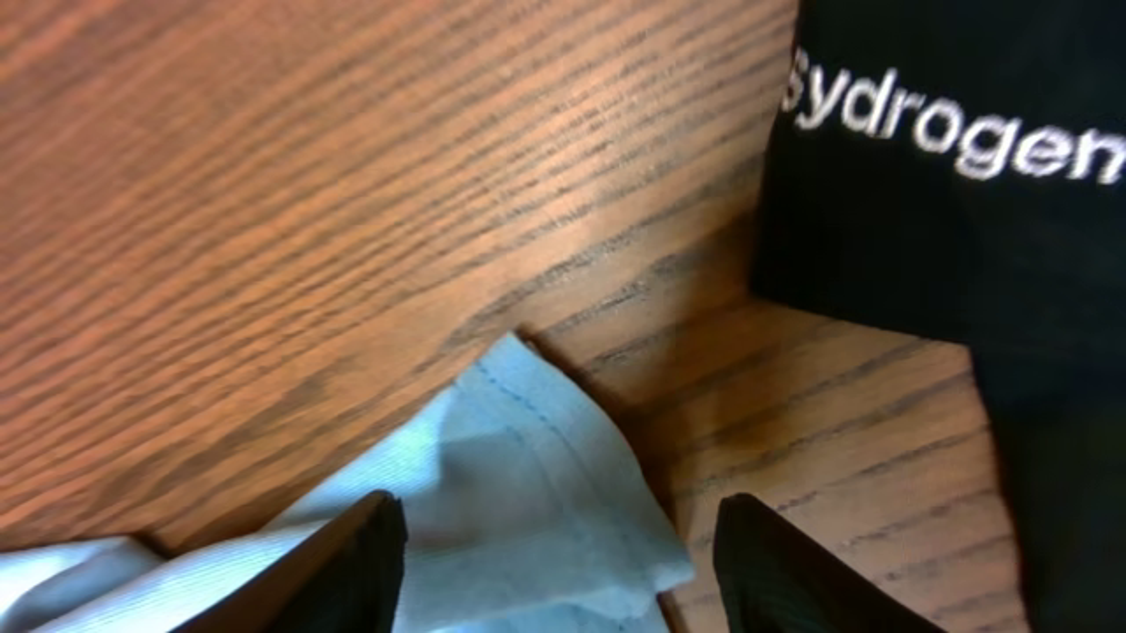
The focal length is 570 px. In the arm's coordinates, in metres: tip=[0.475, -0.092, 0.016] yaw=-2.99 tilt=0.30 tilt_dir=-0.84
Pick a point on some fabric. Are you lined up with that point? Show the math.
Fabric: at (546, 547)
Going straight down, the gripper lands at: (565, 499)
Offset right in the picture ≈ -0.003 m
Offset up in the picture ≈ -0.009 m
Picture right, in the arm's axes = (cos(yaw), sin(yaw)) = (cos(-2.99), sin(-2.99)) = (-0.989, -0.151)
Picture up, in the arm's axes = (-sin(yaw), cos(yaw)) = (0.151, -0.989)
Move = offset right × picture right + offset up × picture up = -0.003 × (-0.989, -0.151) + (-0.009) × (0.151, -0.989) = (0.002, 0.009) m
Goal = tip + move = (0.475, -0.092) + (0.002, 0.009) = (0.477, -0.083) m
Length of the move = √(0.002² + 0.009²) = 0.009 m
Lined up (within 0.02 m)? 0.009 < 0.02, so yes
